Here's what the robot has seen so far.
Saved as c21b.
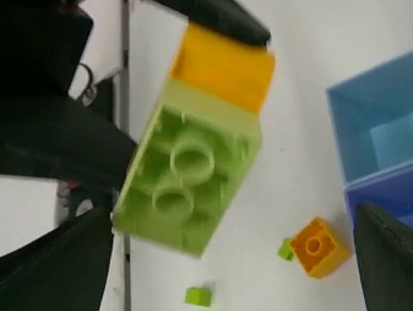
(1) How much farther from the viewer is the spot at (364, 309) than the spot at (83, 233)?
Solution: About 20.1 cm
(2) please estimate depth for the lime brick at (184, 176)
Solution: About 14.6 cm
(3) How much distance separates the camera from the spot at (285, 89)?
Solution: About 44.8 cm
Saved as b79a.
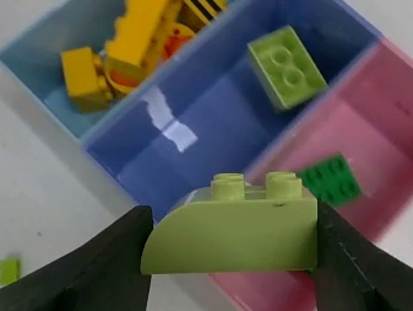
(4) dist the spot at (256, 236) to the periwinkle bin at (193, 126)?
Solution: About 21.3 cm
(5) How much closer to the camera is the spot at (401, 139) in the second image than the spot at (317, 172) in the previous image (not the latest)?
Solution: 6.8 cm
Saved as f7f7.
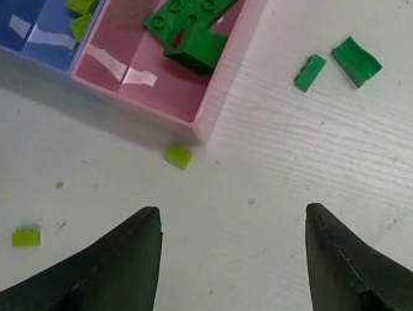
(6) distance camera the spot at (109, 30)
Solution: About 28.7 cm
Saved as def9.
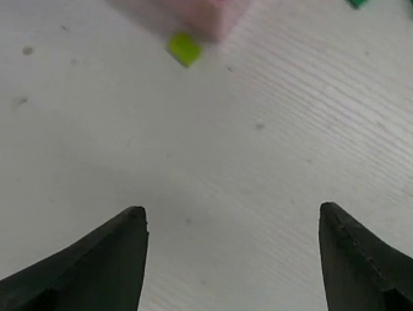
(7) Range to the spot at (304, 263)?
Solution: About 26.2 cm
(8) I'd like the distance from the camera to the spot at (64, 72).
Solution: About 26.5 cm
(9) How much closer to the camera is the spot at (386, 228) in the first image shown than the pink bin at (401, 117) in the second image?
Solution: 19.5 cm
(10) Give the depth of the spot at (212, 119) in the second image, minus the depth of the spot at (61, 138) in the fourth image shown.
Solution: 7.2 cm
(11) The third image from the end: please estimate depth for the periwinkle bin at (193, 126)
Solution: About 33.6 cm
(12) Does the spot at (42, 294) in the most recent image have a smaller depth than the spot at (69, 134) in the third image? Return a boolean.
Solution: True
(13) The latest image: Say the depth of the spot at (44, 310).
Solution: About 7.8 cm
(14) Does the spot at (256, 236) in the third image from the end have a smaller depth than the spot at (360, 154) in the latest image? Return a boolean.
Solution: True
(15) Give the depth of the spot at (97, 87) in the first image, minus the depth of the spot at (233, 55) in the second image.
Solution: 32.8 cm
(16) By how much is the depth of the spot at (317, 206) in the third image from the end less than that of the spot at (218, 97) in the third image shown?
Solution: 16.6 cm
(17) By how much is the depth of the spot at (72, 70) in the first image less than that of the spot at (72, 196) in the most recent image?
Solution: 4.3 cm
